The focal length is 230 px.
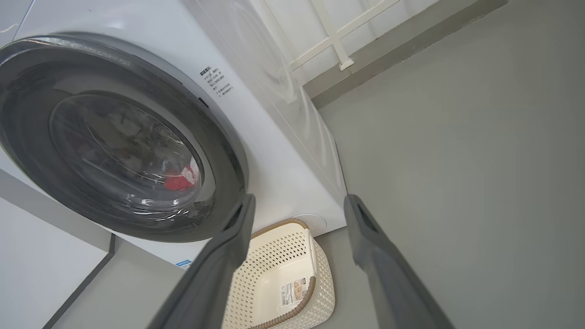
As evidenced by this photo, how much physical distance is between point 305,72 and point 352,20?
1.068 feet

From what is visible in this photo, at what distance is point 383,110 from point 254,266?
71.9 centimetres

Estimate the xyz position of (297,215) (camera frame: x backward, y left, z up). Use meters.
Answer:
(-0.568, -0.015, -0.131)

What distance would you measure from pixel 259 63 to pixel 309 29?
2.459ft

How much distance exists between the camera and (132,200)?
555 mm

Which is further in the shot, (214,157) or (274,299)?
(274,299)

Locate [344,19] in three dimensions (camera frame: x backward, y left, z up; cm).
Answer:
(-103.6, -25.4, 68.9)

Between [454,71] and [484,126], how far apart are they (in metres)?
0.311

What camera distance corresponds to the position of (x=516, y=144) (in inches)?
19.06

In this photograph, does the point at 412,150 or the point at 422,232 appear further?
the point at 412,150

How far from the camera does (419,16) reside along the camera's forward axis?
1042 millimetres

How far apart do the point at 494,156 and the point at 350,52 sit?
0.905 metres

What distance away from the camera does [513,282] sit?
34.5 centimetres

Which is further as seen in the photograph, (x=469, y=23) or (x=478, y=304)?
(x=469, y=23)

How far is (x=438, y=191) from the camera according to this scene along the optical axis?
525 millimetres

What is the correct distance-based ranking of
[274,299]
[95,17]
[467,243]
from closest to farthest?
[95,17] < [467,243] < [274,299]

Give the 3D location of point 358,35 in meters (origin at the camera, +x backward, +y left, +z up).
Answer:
(-1.123, -0.343, 0.663)

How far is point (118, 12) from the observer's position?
29.5 centimetres

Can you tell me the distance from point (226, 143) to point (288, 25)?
3.030 feet

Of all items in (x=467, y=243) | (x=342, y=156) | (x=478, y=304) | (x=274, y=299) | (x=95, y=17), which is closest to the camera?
(x=95, y=17)

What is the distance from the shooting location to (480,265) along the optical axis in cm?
38.7

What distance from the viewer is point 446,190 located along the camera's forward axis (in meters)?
0.515

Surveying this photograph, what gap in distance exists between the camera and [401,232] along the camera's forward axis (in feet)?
1.688
